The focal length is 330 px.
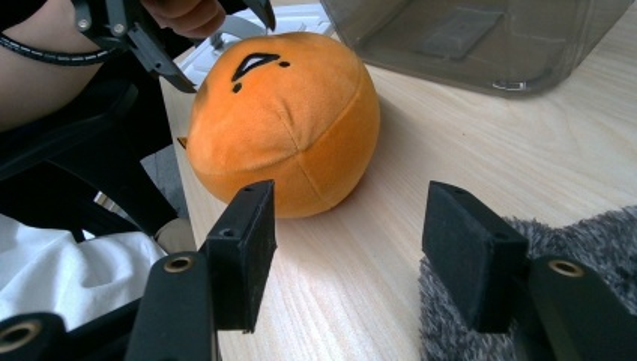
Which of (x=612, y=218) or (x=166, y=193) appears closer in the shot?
(x=612, y=218)

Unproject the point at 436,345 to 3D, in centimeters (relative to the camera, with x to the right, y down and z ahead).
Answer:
(5.1, 7.1, 14.0)

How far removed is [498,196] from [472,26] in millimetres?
101

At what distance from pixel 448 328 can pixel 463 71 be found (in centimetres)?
17.2

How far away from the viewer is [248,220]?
0.256ft

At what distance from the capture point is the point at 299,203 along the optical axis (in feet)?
0.579

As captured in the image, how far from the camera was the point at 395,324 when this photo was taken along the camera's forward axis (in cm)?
16.4

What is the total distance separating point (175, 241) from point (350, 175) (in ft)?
0.954

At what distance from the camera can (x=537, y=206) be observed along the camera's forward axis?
17.0 cm

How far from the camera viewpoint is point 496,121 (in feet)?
0.700

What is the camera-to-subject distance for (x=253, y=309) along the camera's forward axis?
0.074m

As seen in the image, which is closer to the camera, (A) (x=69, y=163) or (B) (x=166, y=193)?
(A) (x=69, y=163)

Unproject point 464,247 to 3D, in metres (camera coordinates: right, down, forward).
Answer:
(0.035, 0.016, 0.079)

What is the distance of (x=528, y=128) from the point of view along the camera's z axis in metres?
0.200

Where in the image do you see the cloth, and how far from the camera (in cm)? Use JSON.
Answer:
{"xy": [594, 248], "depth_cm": 12.8}

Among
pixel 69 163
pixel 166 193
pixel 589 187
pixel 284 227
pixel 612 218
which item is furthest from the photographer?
pixel 166 193

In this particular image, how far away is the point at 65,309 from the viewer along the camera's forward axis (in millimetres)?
275

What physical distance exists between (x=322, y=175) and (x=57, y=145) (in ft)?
1.314
